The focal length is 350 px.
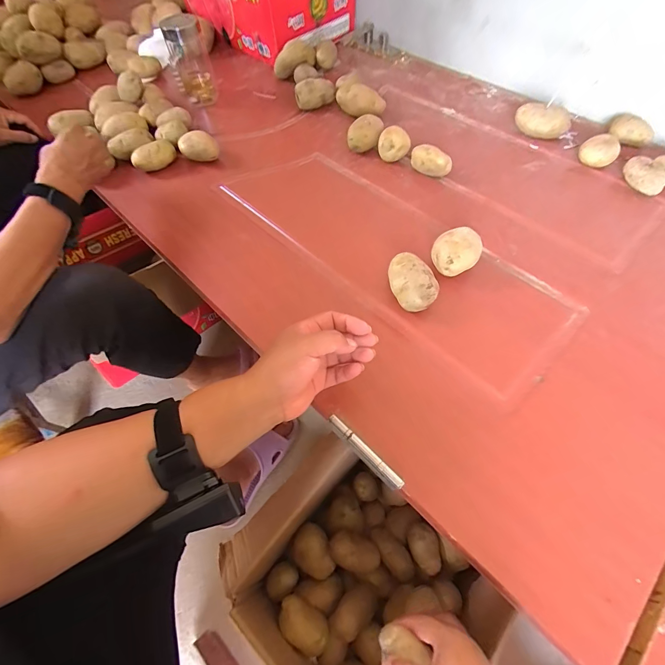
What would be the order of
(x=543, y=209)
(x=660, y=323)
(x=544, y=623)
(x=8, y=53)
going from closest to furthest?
(x=544, y=623)
(x=660, y=323)
(x=543, y=209)
(x=8, y=53)

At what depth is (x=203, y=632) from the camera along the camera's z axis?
0.61 metres

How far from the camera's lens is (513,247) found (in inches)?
20.67

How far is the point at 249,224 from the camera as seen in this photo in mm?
576

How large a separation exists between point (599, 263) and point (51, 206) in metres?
0.74

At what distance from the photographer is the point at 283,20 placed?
811mm

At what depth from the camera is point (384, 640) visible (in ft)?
1.14

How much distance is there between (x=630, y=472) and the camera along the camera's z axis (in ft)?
1.19

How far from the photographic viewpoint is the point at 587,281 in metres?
0.49

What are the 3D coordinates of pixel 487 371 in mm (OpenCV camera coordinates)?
(192, 48, 434)

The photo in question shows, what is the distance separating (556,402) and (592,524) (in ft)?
0.41

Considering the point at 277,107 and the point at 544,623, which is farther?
the point at 277,107

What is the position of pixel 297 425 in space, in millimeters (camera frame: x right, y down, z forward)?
(-80, 209, 787)

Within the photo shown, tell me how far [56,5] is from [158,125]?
0.48 meters

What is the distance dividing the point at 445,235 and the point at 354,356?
9.48 inches

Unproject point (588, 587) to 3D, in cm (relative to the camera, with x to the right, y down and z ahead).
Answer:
(23.1, 23.1, 31.7)

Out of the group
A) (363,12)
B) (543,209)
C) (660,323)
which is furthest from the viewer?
(363,12)

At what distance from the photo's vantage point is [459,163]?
0.63m

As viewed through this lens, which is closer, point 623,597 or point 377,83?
point 623,597

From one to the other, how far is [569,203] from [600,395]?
33.1 cm

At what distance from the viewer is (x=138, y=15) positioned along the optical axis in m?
0.97

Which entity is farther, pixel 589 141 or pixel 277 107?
pixel 277 107

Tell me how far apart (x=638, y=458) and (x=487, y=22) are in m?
0.85
